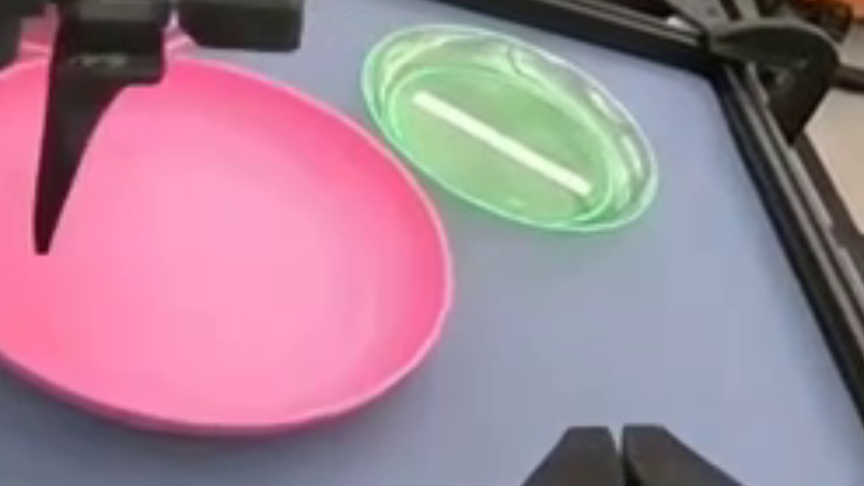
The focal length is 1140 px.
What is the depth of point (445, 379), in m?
0.433
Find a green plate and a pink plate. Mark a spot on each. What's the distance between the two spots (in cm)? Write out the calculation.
Green plate: pixel (491, 113), depth ≈ 57.1 cm
Pink plate: pixel (229, 309), depth ≈ 40.7 cm
Gap in the image plane ≈ 13.1 cm
Depth gap = 57.1 - 40.7 = 16.4 cm
Total distance = √(gap in the image plane² + depth gap²) = √(13.1² + 16.4²) = 21.0 cm
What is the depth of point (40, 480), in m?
0.335
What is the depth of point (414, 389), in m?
0.423
